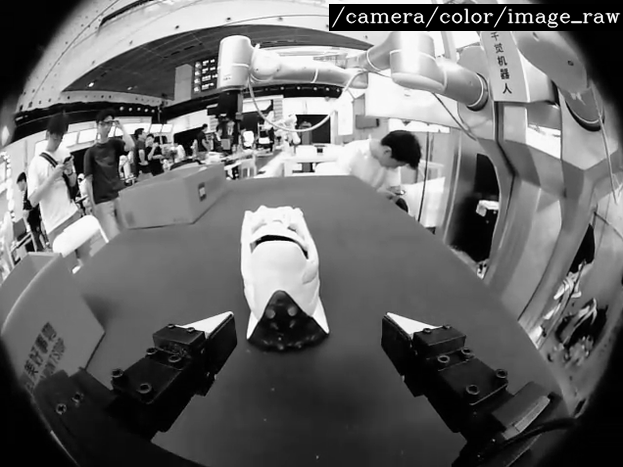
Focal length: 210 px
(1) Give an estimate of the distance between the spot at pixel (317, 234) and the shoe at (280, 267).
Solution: about 297 mm
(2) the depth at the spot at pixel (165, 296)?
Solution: about 266 mm
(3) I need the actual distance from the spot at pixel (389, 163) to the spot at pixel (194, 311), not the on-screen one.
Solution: about 1198 mm
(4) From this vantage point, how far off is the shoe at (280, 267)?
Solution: about 172 mm
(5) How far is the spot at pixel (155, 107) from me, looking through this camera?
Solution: about 4789 mm
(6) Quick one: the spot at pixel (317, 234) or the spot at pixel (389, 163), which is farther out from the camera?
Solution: the spot at pixel (389, 163)
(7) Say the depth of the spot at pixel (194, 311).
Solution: about 245 mm
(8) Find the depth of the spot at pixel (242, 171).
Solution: about 2554 mm
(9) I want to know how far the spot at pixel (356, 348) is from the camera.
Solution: about 204 mm
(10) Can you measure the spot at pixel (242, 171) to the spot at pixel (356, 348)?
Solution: about 2710 mm
